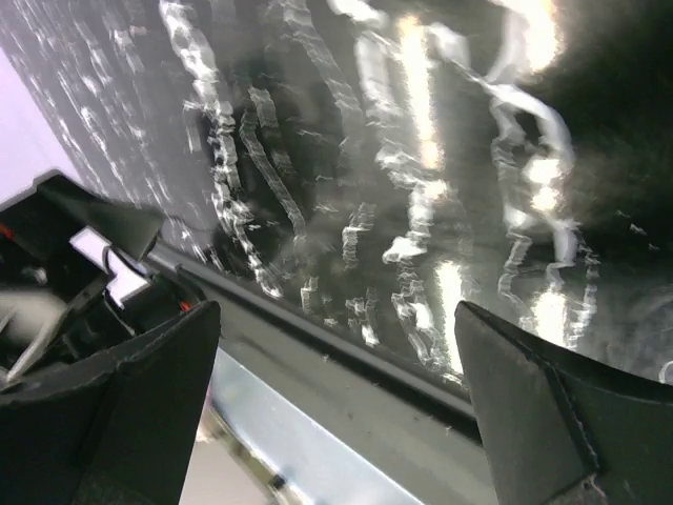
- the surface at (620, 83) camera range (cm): 9.4
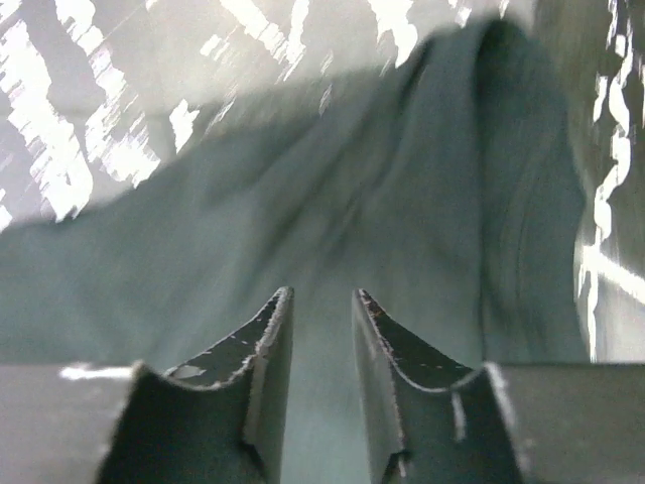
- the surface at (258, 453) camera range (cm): 8.0
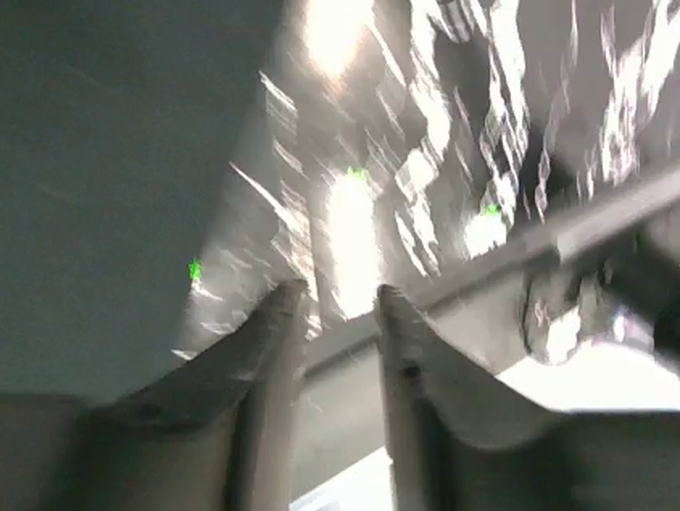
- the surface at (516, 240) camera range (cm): 42.6
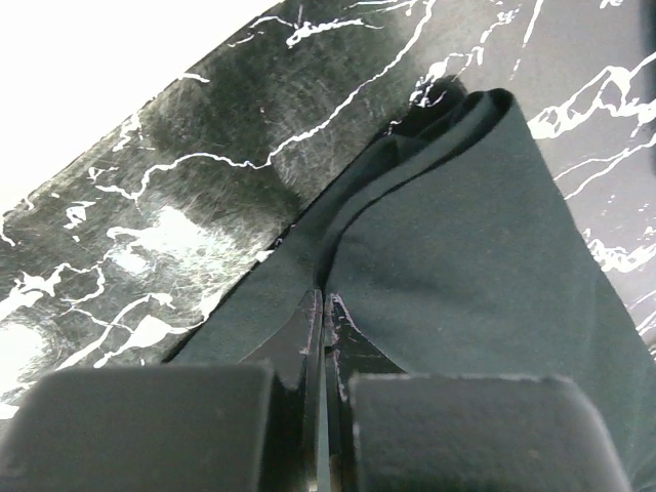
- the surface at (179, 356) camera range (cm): 19.0
